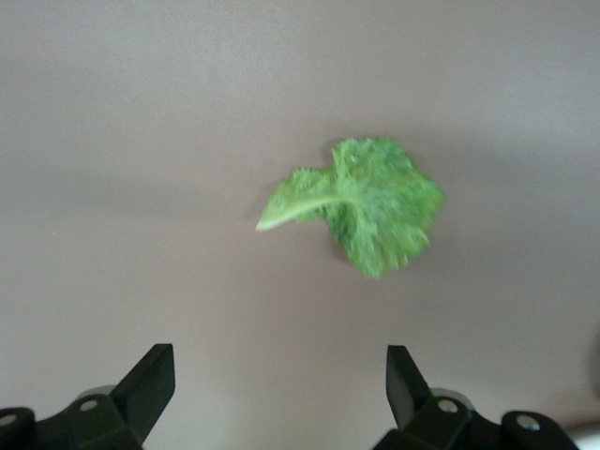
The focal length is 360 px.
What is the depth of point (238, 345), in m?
0.42
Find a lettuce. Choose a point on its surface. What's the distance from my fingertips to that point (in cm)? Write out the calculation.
Where the fingertips would meet: at (280, 366), depth ~ 16.4 cm
Lettuce: at (366, 205), depth ~ 34.4 cm
Forward = object depth - fingertip depth = 34.4 - 16.4 = 18.0 cm
Right of the fingertips ~ 7.0 cm
Down from the fingertips ~ -8.4 cm
Distance = sqrt(forward**2 + right**2 + down**2) = sqrt(18.0**2 + 7.0**2 + (-8.4)**2) = 21.1 cm
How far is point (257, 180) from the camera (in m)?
0.35
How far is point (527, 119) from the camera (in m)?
0.32
